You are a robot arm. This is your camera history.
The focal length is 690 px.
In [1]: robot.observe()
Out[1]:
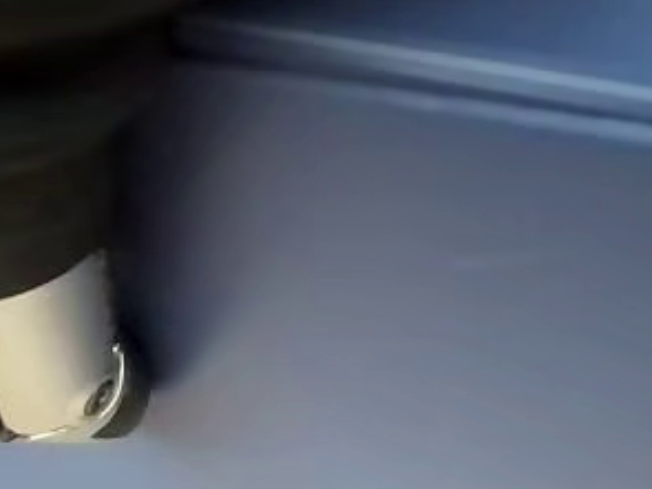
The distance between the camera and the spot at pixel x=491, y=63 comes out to 63 mm.
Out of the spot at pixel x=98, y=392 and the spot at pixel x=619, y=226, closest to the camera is the spot at pixel x=619, y=226.
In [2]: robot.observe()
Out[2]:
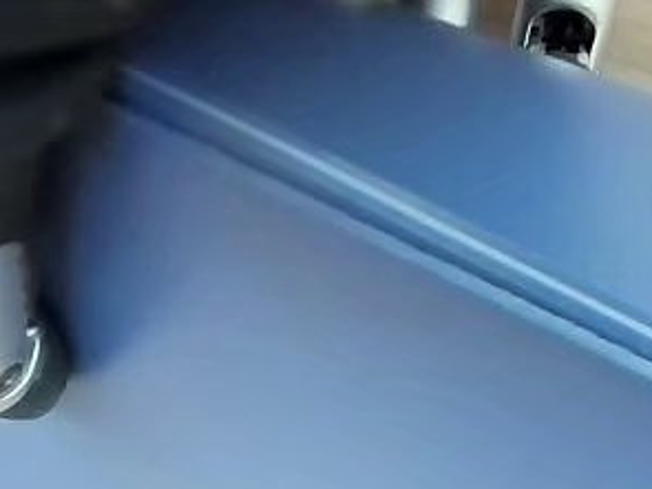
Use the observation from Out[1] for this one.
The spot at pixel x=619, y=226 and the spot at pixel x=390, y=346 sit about 27 mm from each other.
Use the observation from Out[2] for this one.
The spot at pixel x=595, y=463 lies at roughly 72 mm from the camera.
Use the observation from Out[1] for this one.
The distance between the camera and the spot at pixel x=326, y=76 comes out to 67 mm.
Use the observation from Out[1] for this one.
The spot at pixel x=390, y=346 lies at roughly 79 mm from the camera.
